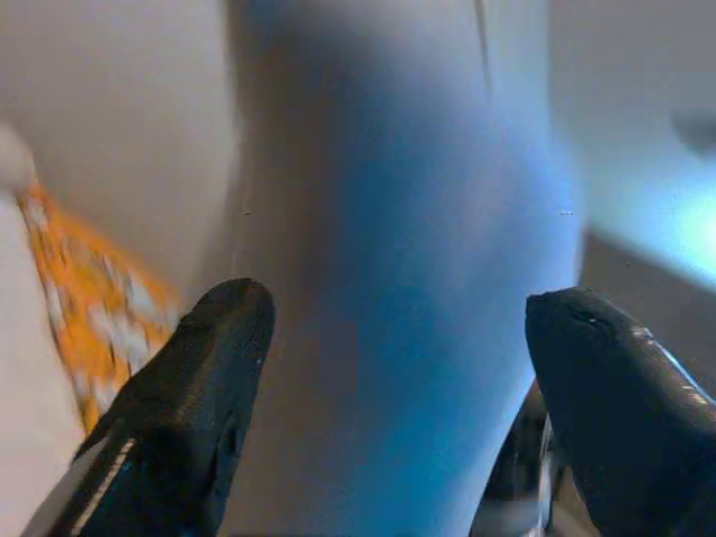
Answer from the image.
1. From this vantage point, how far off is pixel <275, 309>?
~100 mm.
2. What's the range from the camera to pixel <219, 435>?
~68 mm.
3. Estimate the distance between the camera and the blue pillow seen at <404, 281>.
~99 mm.
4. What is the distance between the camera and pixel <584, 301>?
~86 mm.
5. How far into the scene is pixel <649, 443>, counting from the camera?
~63 mm.
